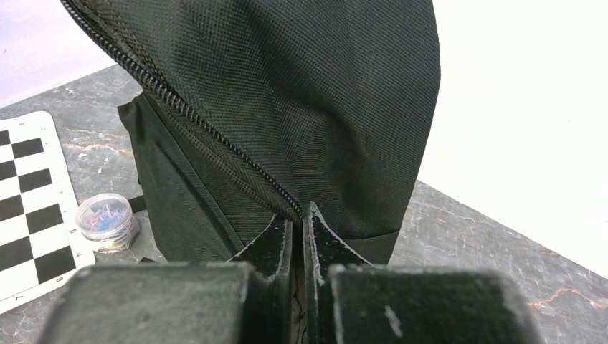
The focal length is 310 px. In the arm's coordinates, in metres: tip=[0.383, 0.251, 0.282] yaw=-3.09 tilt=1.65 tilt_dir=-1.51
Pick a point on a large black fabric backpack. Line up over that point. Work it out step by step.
Large black fabric backpack: pixel (277, 118)
Spot straight below the gripper: below the image
Offset right in the image ≈ -0.015 m
Offset up in the image ≈ 0.017 m
Image right, in the arm's axes = (cos(yaw), sin(yaw)) = (cos(-3.09), sin(-3.09)) = (-0.999, -0.052)
Image up, in the arm's axes = (-sin(yaw), cos(yaw)) = (0.052, -0.999)
Move = offset right × image right + offset up × image up = -0.015 × (-0.999, -0.052) + 0.017 × (0.052, -0.999) = (0.016, -0.016) m
New position = tip + move = (0.383, 0.251) + (0.016, -0.016) = (0.399, 0.235) m
Distance to move = √(0.016² + (-0.016)²) = 0.023 m
Lined up already (within 0.02 m)? 0.023 ≥ 0.02, so no
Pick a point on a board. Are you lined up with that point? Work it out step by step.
Board: pixel (45, 250)
Spot straight below the gripper: below the image
Offset right in the image ≈ -0.273 m
Offset up in the image ≈ 0.101 m
Image right, in the arm's axes = (cos(yaw), sin(yaw)) = (cos(-3.09), sin(-3.09)) = (-0.999, -0.052)
Image up, in the arm's axes = (-sin(yaw), cos(yaw)) = (0.052, -0.999)
Move = offset right × image right + offset up × image up = -0.273 × (-0.999, -0.052) + 0.101 × (0.052, -0.999) = (0.278, -0.087) m
New position = tip + move = (0.383, 0.251) + (0.278, -0.087) = (0.661, 0.164) m
Distance to move = √(0.278² + (-0.087)²) = 0.291 m
Lined up (within 0.02 m)? 0.291 ≥ 0.02, so no
